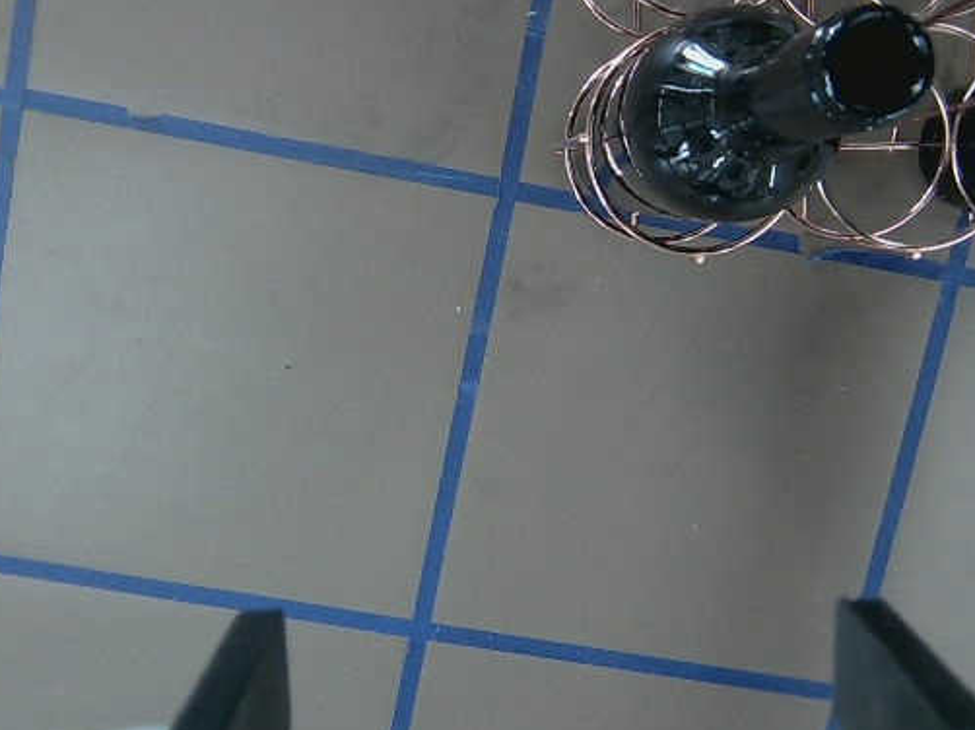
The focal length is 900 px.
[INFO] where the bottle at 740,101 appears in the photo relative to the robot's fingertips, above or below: above
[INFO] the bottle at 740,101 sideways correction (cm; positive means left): -6
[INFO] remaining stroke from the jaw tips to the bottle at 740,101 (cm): 11
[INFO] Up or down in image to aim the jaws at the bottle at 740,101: up
